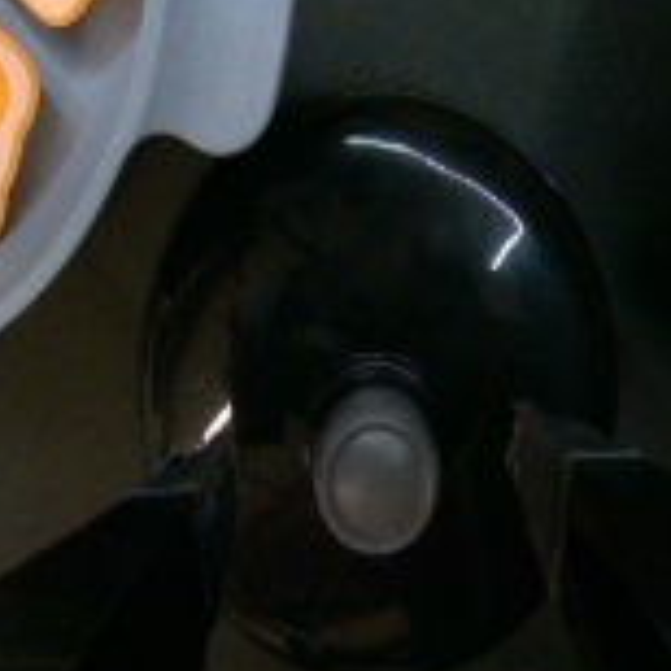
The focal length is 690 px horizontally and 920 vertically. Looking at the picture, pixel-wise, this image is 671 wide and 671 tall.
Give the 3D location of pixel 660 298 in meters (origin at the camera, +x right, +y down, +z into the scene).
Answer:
(0.068, -0.006, 0.141)

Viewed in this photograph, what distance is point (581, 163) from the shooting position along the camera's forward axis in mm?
137

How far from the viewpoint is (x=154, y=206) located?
0.14m

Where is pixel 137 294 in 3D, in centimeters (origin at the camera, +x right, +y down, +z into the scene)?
(-4.2, -0.7, 14.7)

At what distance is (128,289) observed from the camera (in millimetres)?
147

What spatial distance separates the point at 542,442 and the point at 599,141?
0.05 m

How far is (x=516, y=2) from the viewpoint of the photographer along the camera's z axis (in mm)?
131

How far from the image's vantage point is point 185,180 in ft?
0.47

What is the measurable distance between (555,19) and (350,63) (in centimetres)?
4.0

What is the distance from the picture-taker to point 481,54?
0.438 ft

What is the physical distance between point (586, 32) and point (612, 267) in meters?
0.04

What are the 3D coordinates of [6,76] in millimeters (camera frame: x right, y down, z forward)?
(-53, -31, 112)

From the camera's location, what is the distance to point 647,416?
0.482 ft

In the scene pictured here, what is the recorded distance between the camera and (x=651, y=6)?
13.0 cm

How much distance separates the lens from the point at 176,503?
0.363 feet

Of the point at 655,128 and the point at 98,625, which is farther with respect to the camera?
the point at 655,128

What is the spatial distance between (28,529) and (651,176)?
0.15m

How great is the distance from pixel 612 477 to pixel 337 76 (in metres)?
0.08
